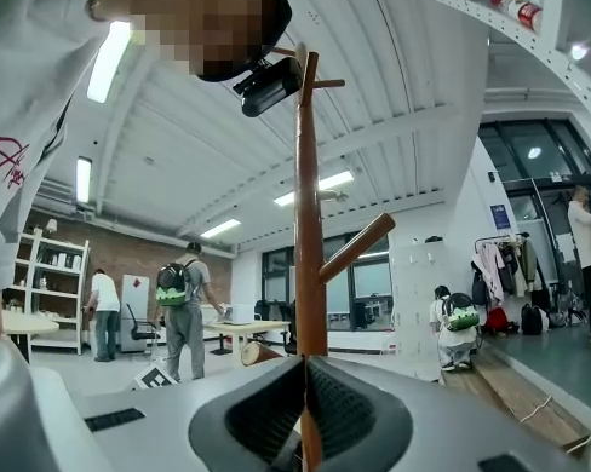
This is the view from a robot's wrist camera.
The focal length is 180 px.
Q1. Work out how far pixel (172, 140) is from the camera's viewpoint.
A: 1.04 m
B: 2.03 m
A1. B

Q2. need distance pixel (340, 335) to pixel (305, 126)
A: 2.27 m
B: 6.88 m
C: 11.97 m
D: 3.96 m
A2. D

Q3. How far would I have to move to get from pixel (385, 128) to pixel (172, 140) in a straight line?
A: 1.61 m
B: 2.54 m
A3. B

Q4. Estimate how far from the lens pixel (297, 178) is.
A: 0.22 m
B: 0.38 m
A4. A

